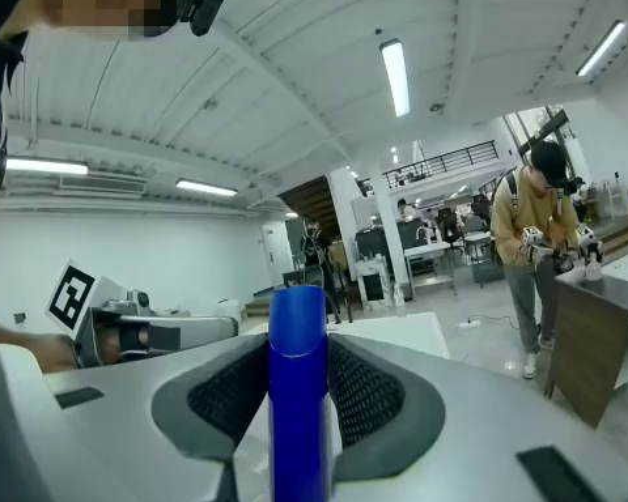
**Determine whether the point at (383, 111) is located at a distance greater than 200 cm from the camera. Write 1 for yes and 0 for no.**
1

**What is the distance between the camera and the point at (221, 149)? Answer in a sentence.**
From the viewpoint of this photo, the point at (221, 149) is 250 cm away.

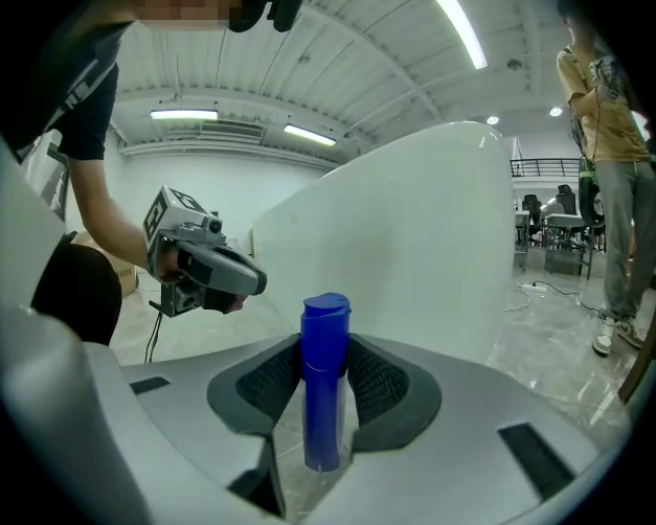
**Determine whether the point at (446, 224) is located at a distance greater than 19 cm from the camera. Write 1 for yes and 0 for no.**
1

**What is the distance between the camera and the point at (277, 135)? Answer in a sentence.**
From the viewpoint of this photo, the point at (277, 135) is 306 cm away.

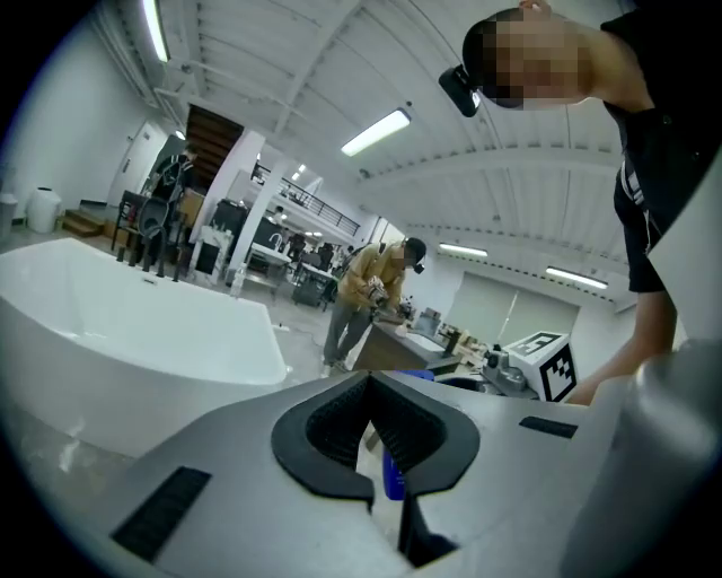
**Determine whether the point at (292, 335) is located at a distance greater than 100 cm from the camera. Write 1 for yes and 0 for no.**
1

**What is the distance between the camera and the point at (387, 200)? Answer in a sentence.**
From the viewpoint of this photo, the point at (387, 200) is 365 cm away.

